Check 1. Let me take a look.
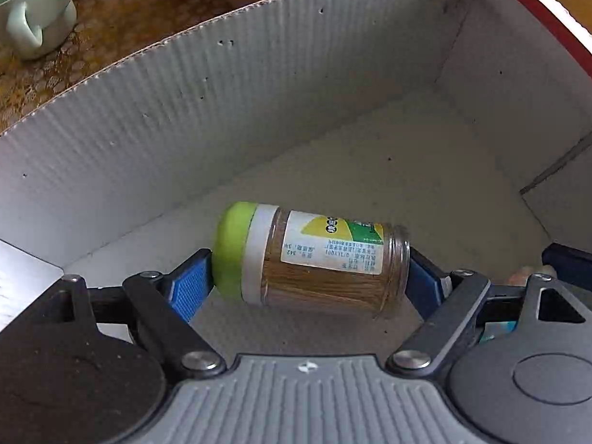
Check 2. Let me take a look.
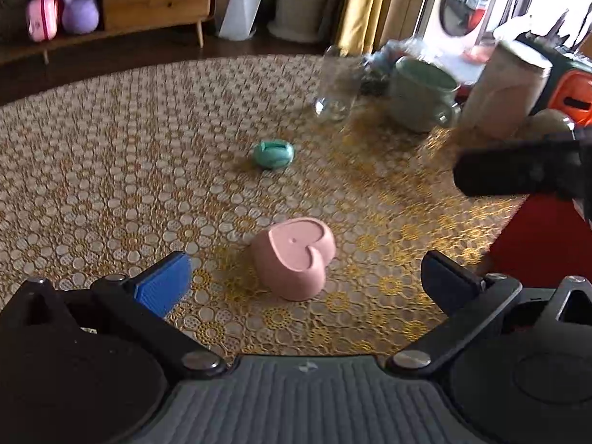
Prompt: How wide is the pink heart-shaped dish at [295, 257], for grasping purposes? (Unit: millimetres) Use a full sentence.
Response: The breadth of the pink heart-shaped dish at [295, 257] is about 66 mm.

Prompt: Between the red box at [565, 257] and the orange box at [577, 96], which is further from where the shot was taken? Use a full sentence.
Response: Of the orange box at [577, 96] and the red box at [565, 257], the one farther from the camera is the orange box.

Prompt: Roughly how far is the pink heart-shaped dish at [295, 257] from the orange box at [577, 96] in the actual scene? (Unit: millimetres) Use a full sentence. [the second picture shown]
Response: The straight-line distance between the pink heart-shaped dish at [295, 257] and the orange box at [577, 96] is 552 mm.

